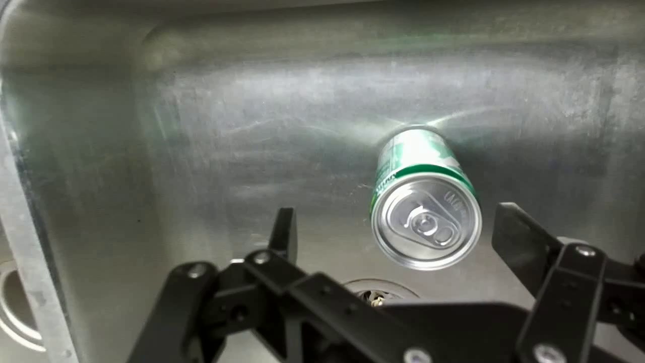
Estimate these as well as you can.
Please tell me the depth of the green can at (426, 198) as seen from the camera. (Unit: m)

approximately 0.180 meters

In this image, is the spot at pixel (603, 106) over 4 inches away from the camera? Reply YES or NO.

YES

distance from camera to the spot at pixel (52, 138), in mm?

approximately 202 millimeters

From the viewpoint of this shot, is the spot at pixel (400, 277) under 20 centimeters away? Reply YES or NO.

NO

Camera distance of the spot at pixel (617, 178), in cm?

approximately 25.2 centimeters

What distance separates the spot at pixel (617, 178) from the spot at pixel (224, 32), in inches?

approximately 11.5 inches

